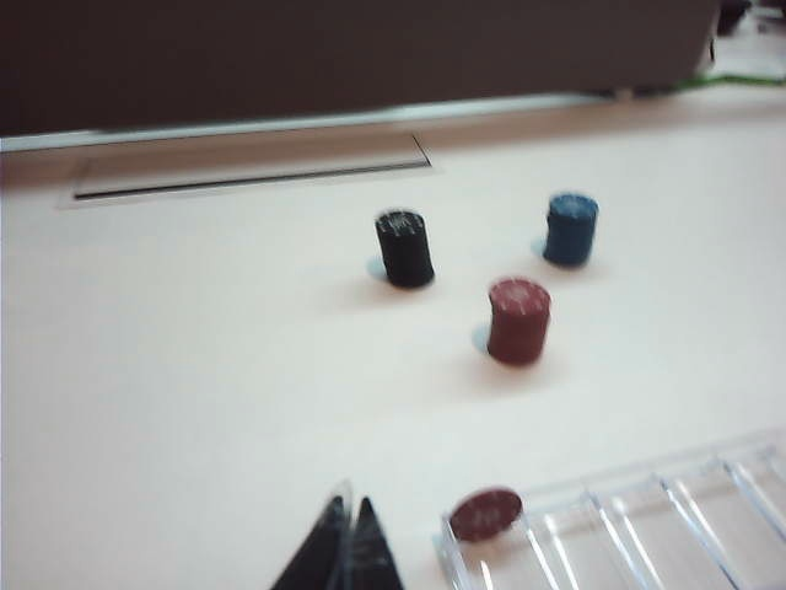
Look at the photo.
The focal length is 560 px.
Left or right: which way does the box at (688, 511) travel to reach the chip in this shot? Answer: Left
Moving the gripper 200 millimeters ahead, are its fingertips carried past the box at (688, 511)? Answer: Yes
